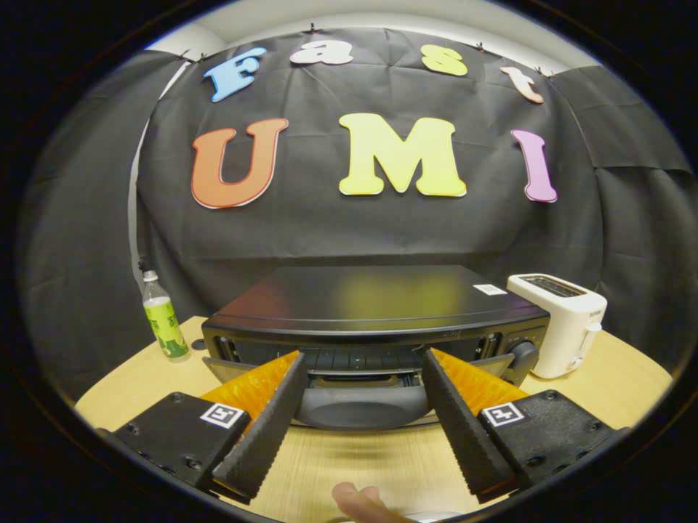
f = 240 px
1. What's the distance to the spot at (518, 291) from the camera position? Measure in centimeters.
35.5
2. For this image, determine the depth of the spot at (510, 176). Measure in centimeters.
55.4
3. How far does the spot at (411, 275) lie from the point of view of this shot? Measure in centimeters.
31.8
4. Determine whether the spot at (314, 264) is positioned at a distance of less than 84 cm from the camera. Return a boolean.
true
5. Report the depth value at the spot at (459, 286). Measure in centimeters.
25.8
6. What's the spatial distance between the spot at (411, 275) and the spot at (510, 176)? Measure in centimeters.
56.6
